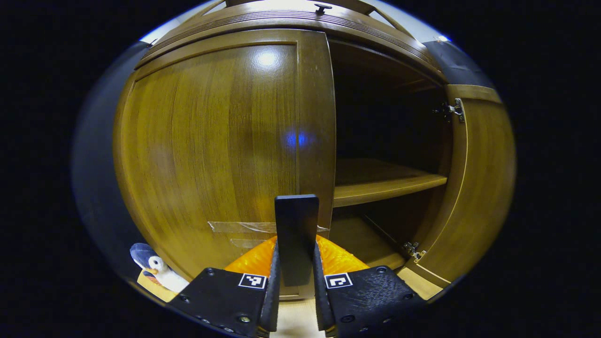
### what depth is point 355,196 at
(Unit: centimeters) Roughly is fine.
15 cm, roughly.

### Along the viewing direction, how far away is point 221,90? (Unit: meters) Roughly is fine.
That's 0.10 m.

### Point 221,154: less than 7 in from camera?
Yep

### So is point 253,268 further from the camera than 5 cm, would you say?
Yep

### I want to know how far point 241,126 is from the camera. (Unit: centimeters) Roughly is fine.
About 11 cm.

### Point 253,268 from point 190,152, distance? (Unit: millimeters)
About 121 mm apart.

